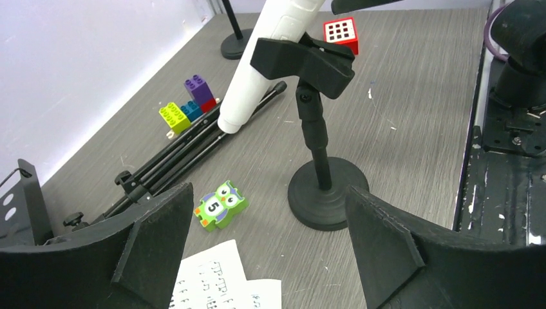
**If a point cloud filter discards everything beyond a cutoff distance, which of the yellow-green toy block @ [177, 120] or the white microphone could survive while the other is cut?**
the white microphone

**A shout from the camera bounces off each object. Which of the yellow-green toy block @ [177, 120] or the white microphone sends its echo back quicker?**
the white microphone

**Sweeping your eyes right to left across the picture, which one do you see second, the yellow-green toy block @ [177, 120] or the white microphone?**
the yellow-green toy block

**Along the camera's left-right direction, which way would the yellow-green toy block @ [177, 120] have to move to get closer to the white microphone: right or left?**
right

